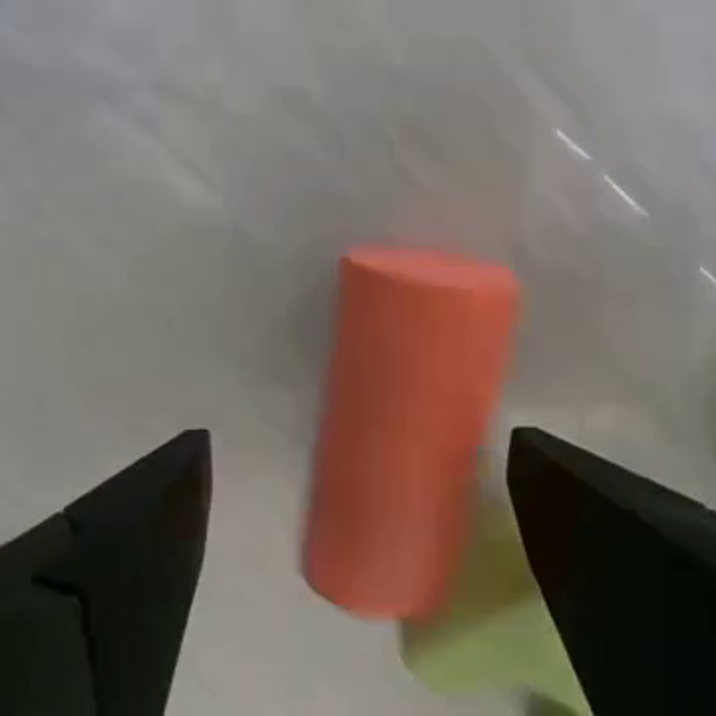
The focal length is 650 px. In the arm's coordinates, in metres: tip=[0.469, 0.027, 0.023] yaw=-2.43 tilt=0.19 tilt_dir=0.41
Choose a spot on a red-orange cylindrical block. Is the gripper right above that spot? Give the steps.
Red-orange cylindrical block: pixel (426, 315)
Where the gripper would land: (376, 466)
Offset right in the image ≈ 0.007 m
Offset up in the image ≈ 0.026 m
Image right, in the arm's axes = (cos(yaw), sin(yaw)) = (cos(-2.43), sin(-2.43)) = (-0.757, -0.653)
Image up, in the arm's axes = (-sin(yaw), cos(yaw)) = (0.653, -0.757)
Move = offset right × image right + offset up × image up = 0.007 × (-0.757, -0.653) + 0.026 × (0.653, -0.757) = (0.012, -0.024) m
New position = tip + move = (0.469, 0.027) + (0.012, -0.024) = (0.481, 0.003) m
Length of the move = √(0.012² + (-0.024)²) = 0.027 m
Lined up (within 0.02 m)? 0.027 ≥ 0.02, so no
